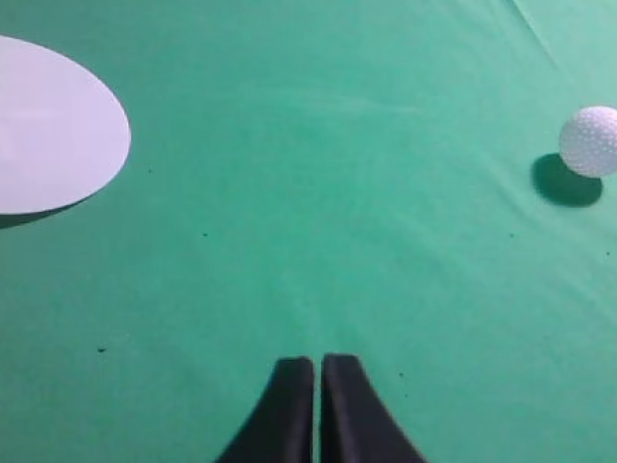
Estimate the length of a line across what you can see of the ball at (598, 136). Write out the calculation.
Physical size ≈ 3.8 cm
Edges: (598, 106), (598, 176)
Size in pixels = 176 - 106 = 70 px
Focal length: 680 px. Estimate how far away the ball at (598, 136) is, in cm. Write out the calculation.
Depth = focal length · physical size / size in pixels = 680 · 3.8 / 70 = 36.9 cm
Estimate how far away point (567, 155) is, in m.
0.39
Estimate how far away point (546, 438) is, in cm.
27.0
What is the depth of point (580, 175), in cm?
39.9
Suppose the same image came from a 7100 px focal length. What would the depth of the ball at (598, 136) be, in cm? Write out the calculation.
Depth = focal length · physical size / size in pixels = 7100 · 3.8 / 70 = 385.4 cm
